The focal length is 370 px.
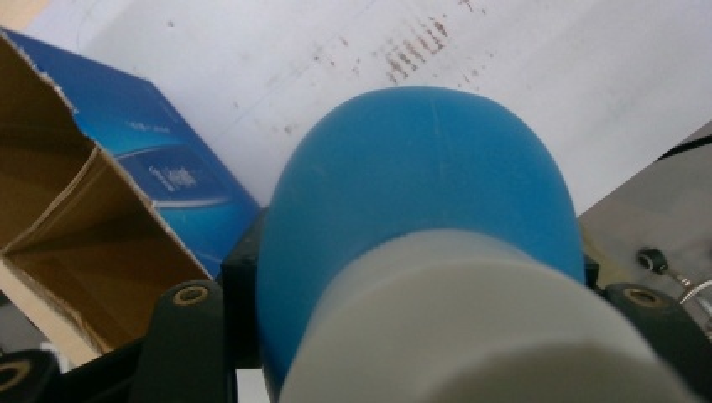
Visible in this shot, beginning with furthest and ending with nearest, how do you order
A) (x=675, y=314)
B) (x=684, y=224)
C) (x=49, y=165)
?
(x=684, y=224) > (x=49, y=165) > (x=675, y=314)

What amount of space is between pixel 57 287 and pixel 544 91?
45.2 centimetres

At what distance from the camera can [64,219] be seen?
244 mm

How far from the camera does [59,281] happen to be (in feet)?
0.795

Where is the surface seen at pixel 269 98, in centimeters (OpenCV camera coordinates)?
(-9.0, -10.8, 37.7)

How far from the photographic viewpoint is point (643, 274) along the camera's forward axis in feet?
3.184

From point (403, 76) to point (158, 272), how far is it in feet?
0.990

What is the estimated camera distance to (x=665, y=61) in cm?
37.3

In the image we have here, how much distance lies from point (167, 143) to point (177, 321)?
26.1cm

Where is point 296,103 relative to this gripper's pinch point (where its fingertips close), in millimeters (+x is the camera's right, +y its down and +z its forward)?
(-72, -110, 264)

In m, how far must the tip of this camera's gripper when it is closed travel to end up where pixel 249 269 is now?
0.043

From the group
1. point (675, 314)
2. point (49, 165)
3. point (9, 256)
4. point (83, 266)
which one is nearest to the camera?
point (675, 314)

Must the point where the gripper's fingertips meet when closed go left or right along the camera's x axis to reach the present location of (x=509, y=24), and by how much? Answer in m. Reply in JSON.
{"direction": "right", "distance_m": 0.147}

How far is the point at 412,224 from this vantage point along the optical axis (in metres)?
0.081

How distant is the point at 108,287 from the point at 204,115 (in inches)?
7.53

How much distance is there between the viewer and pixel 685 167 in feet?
3.033

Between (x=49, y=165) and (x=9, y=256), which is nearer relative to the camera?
(x=9, y=256)

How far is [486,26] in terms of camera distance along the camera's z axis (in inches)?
14.57

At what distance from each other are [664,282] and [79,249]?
4.123 feet

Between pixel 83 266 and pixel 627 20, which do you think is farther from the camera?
pixel 627 20

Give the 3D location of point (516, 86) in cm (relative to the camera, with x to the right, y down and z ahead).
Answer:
(16.7, -12.1, 37.8)

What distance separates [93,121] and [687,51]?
0.533 m

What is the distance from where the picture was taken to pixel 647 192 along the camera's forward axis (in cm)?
93.4

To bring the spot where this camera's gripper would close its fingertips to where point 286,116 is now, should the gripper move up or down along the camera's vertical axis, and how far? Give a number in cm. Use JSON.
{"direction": "up", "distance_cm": 9.7}

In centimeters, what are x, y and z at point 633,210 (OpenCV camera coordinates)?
(72.4, 2.2, 94.2)

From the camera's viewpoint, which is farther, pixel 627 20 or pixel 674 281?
pixel 674 281

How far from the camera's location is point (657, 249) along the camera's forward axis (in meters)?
0.954
